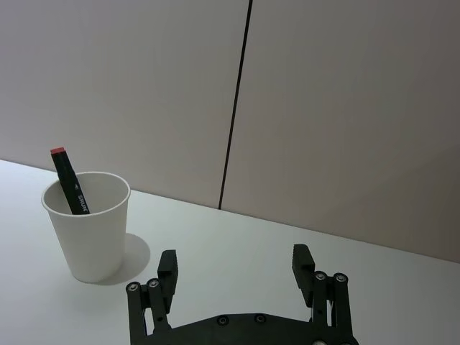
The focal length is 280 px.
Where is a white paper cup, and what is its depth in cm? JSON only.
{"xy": [91, 238], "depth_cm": 29.5}
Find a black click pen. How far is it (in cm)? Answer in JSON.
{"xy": [66, 174], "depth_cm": 31.6}
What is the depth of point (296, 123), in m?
0.41
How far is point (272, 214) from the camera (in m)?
0.49
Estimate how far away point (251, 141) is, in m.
0.43
